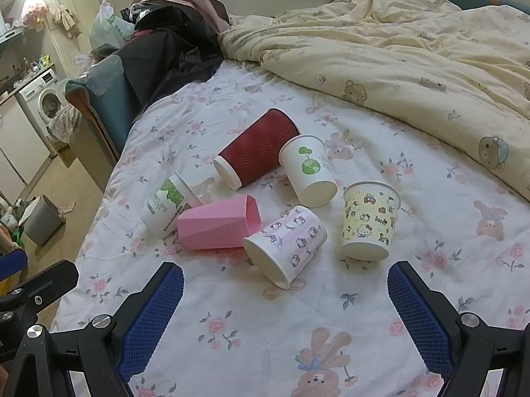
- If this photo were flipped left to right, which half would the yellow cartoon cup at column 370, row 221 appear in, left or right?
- left
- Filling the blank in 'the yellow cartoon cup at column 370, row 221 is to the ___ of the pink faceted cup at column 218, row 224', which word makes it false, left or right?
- left
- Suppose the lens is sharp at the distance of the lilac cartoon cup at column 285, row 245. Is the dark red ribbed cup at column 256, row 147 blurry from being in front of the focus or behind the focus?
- behind the focus
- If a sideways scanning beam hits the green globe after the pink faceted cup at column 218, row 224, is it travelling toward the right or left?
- right
